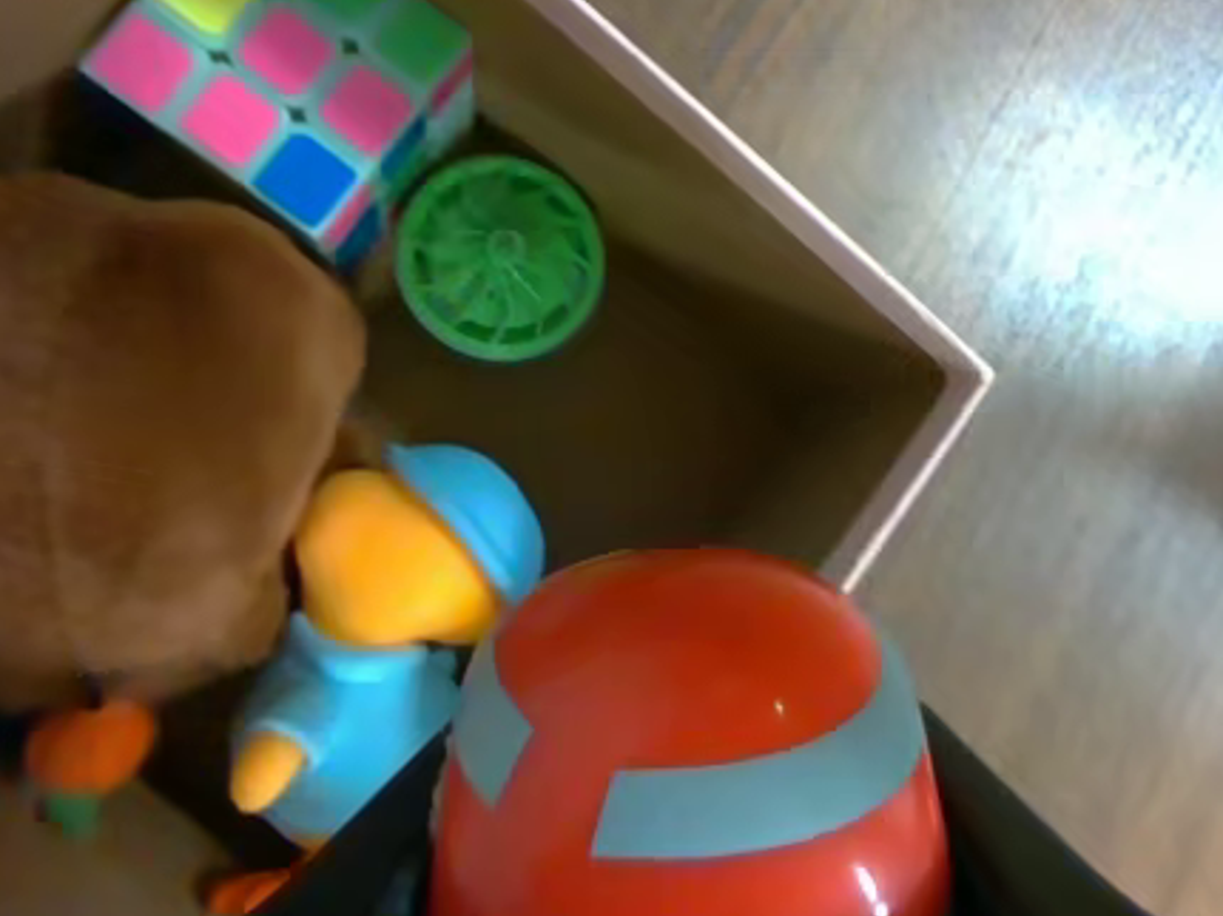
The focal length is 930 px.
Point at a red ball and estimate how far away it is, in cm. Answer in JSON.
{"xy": [689, 792], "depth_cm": 6.6}
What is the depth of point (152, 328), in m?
0.175
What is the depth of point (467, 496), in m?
0.215
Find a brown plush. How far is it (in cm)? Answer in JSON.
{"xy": [109, 368], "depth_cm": 17.1}
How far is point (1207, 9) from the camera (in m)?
0.317
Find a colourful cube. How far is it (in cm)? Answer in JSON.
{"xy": [280, 52], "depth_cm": 19.5}
